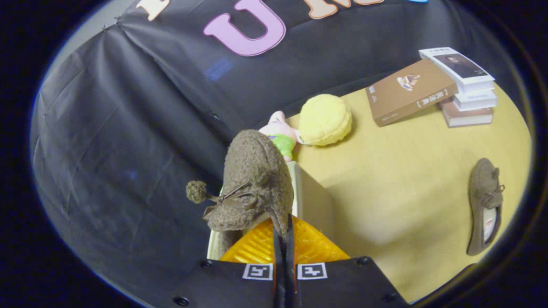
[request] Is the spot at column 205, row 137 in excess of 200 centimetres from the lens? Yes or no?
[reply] No.
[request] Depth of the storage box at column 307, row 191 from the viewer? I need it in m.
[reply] 0.263 metres.
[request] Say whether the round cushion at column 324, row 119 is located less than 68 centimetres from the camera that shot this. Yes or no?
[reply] Yes.
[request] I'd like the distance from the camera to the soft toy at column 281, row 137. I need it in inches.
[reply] 20.1 inches.
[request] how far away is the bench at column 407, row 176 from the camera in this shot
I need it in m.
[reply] 0.291 metres.
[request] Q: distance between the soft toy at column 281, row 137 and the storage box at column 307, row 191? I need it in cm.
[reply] 28.1 centimetres.
